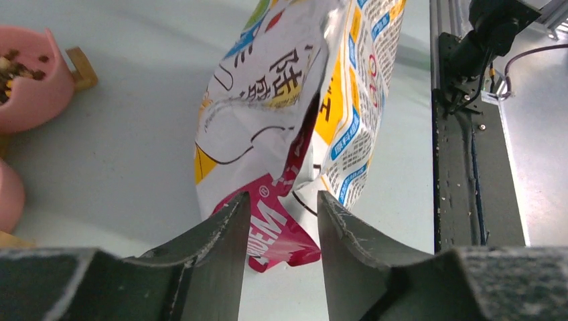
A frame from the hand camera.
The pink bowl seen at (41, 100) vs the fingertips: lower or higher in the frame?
Higher
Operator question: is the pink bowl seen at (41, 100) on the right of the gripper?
Nope
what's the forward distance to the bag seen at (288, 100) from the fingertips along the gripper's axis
Around 3.6 cm
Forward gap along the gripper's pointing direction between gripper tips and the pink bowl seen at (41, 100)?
Around 16.3 cm
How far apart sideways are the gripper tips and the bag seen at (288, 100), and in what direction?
Right: 0.3 cm
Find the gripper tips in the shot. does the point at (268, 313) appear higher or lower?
Lower
